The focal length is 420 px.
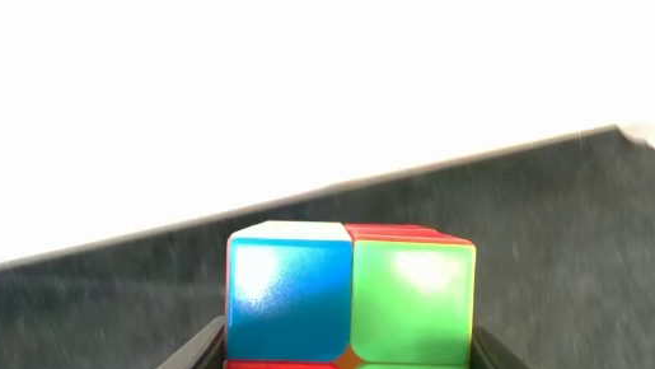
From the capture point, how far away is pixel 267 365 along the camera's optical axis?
0.085m

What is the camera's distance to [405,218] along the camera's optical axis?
0.938ft

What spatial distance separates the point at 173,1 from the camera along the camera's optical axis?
23.1cm

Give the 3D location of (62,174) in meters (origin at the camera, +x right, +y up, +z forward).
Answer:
(-0.120, 0.004, 0.195)

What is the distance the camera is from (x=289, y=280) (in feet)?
0.284

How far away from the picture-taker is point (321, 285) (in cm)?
8.6

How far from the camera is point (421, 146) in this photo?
20.4 centimetres

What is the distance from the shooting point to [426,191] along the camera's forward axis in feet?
0.961

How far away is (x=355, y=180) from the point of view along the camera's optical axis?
0.203 meters

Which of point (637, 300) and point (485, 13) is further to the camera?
point (637, 300)

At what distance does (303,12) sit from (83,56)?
115 millimetres

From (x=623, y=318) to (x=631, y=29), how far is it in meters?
0.178

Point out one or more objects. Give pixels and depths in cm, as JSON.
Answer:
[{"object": "colour-tiled puzzle cube", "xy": [350, 323], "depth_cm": 8.5}]

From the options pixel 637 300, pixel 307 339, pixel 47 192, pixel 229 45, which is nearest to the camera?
pixel 307 339

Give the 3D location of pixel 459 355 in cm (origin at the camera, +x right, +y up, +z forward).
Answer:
(2.8, -3.6, 8.4)

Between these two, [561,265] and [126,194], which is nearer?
[126,194]

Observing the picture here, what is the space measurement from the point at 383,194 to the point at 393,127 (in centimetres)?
9.3

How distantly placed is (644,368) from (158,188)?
0.301 metres
